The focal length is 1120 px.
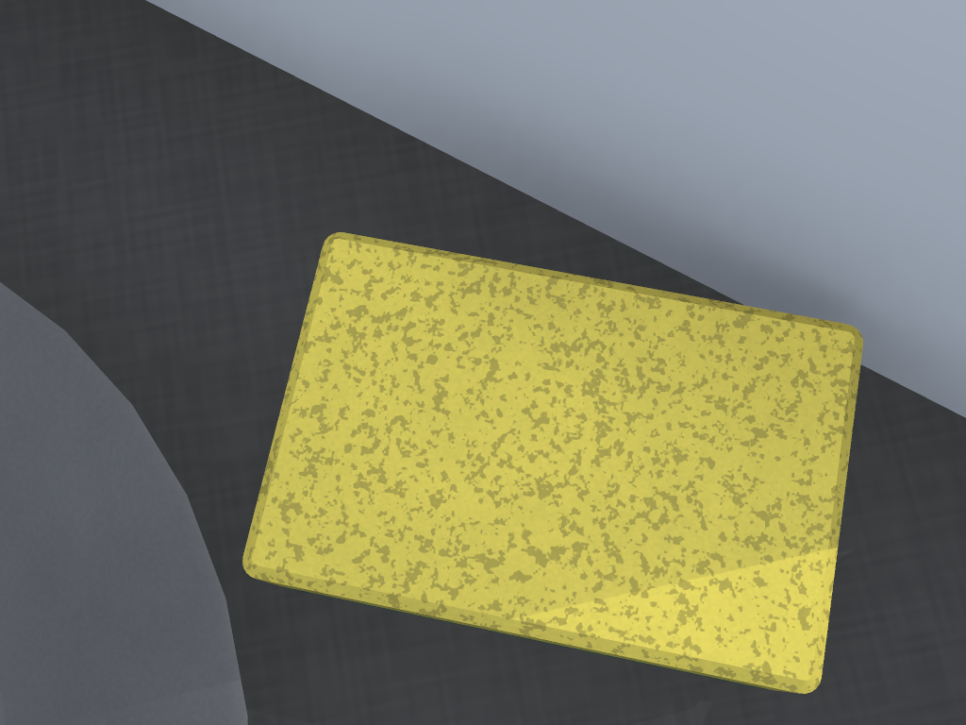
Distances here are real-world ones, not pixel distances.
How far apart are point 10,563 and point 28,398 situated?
0.098 ft

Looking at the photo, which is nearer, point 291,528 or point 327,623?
point 291,528

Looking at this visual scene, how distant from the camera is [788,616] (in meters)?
0.174

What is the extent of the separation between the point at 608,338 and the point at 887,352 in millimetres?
54

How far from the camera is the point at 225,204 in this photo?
0.226m

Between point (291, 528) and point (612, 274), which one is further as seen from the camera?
point (612, 274)

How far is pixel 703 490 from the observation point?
0.590 ft

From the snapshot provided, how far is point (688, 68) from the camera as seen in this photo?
15.2 cm

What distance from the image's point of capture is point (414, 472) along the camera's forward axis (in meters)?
0.182

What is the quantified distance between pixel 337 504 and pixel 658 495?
5.2 centimetres

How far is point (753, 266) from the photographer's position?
0.652 feet

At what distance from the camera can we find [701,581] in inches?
6.94

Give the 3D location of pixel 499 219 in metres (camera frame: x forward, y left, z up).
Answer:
(0.223, -0.003, 0.029)

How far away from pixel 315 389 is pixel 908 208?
9.6 cm

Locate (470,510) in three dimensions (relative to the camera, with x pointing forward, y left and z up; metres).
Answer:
(0.181, 0.002, -0.024)

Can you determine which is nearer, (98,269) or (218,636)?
(218,636)

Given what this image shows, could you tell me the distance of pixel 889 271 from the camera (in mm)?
174
